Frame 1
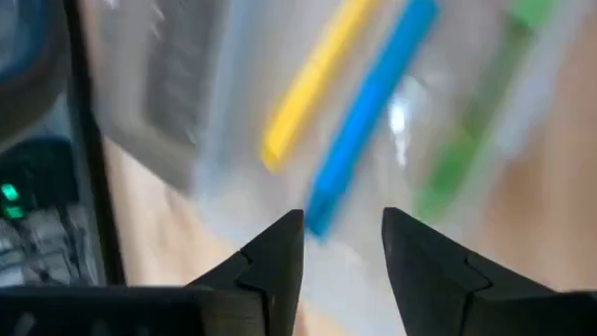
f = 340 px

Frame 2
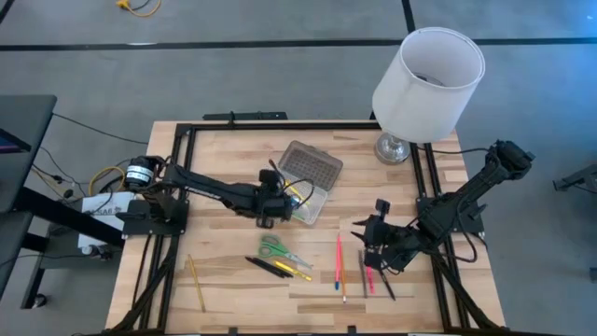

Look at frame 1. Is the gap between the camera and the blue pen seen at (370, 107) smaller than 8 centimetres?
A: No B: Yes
A: No

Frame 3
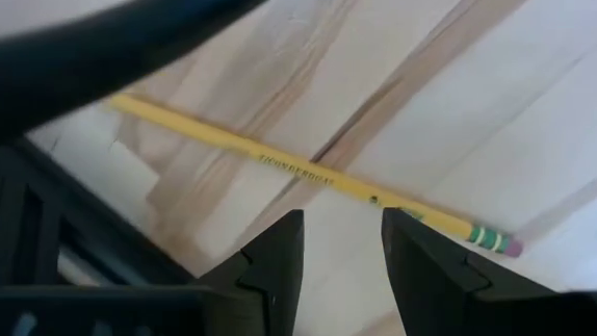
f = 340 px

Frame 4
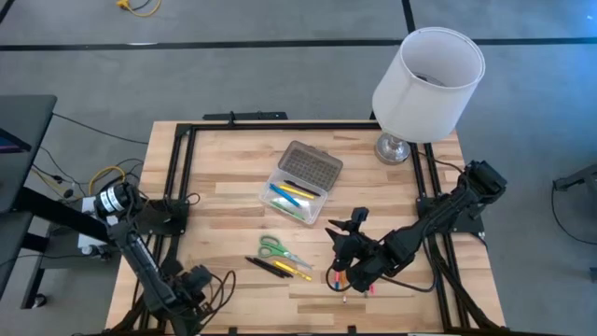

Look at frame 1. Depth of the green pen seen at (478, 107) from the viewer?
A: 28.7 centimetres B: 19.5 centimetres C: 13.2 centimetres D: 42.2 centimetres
C: 13.2 centimetres

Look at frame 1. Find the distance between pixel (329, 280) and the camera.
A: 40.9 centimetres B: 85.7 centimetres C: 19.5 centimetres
C: 19.5 centimetres

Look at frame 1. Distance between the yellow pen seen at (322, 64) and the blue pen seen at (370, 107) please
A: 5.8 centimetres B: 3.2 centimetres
B: 3.2 centimetres

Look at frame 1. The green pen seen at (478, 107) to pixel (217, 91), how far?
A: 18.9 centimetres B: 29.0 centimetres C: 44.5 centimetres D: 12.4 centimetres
D: 12.4 centimetres

